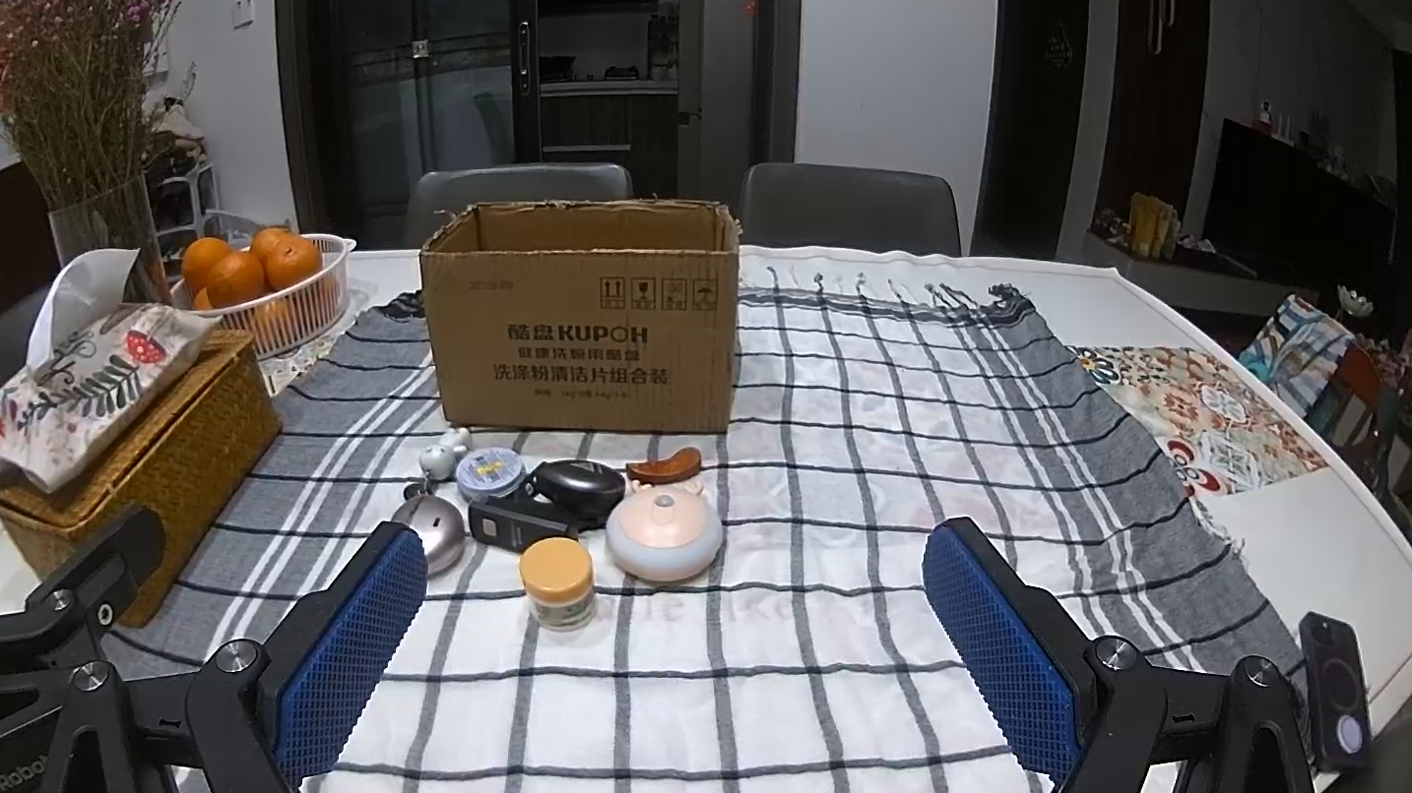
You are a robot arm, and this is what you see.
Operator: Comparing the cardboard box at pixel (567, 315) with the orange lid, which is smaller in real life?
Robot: orange lid
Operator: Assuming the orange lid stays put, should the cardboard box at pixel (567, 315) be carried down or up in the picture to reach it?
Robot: down
